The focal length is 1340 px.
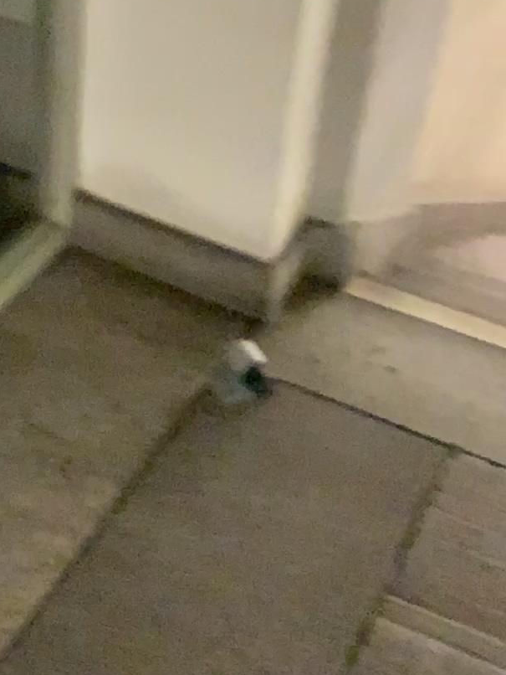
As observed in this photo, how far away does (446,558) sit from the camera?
1.80 m

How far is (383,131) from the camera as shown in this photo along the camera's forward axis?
6.89 ft

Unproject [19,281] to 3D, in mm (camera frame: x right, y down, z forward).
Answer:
(-375, -89, 2130)

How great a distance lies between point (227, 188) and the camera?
6.79 feet

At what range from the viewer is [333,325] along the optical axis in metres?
2.13

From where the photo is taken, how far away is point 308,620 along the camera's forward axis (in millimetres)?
1694

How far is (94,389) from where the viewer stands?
6.47 feet

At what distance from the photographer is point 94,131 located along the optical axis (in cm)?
212

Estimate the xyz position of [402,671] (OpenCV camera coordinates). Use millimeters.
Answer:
(177, 397, 1658)

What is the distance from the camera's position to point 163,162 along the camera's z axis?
210 cm

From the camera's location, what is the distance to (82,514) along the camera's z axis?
1.78 m

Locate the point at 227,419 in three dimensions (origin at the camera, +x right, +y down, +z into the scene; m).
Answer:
(-0.04, 0.12, 1.96)
